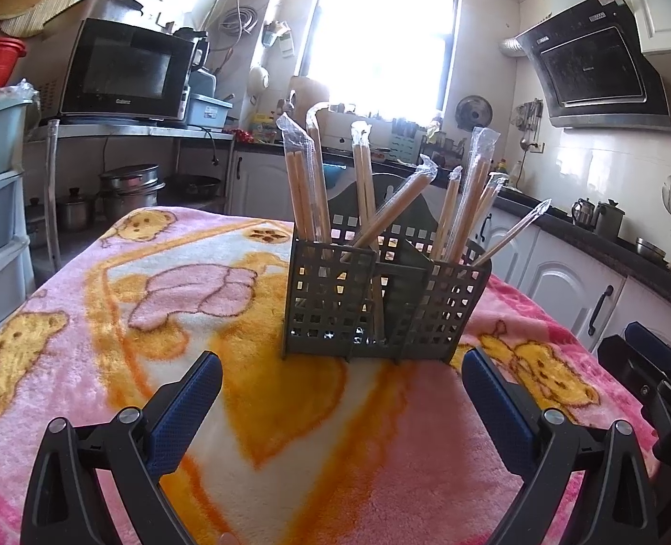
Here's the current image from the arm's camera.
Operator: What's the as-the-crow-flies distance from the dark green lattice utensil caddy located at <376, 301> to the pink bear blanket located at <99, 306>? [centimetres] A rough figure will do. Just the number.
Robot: 29
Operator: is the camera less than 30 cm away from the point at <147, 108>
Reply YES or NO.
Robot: NO
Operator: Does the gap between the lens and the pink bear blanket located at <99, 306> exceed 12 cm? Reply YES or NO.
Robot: YES
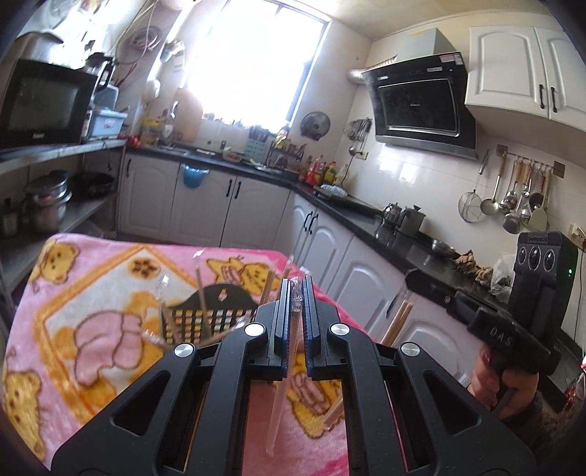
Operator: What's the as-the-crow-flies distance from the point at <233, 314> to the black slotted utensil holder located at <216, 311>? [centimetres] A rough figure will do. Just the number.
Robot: 3
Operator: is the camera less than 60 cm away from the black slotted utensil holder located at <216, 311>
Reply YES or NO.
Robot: YES
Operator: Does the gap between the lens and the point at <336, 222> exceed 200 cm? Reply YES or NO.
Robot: NO
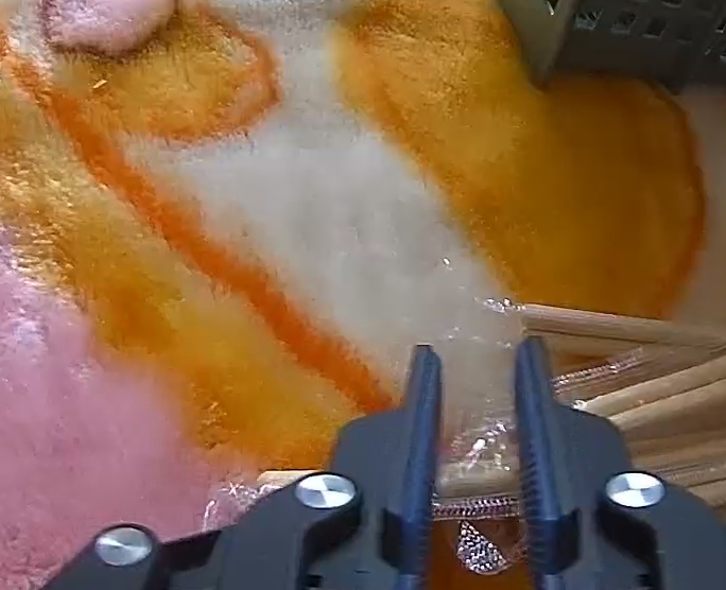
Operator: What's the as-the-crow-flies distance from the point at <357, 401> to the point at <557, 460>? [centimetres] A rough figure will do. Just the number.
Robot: 6
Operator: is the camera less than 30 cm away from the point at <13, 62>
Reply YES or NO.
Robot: YES
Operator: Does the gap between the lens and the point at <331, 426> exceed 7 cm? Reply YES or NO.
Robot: YES
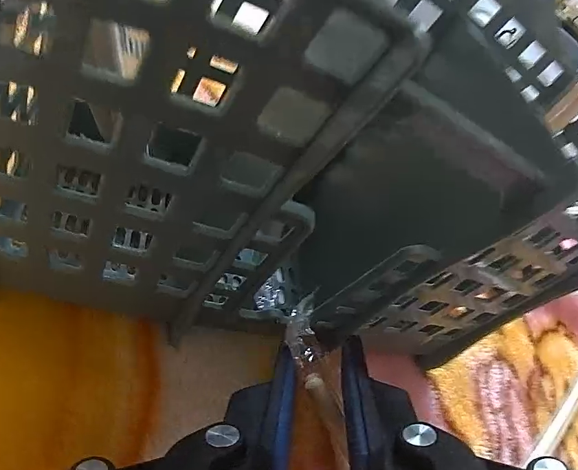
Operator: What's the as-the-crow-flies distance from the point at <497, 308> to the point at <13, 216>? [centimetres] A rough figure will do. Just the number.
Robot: 15
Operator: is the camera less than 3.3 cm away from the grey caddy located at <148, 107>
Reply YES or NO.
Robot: NO
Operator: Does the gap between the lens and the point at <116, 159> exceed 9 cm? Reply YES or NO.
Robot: NO
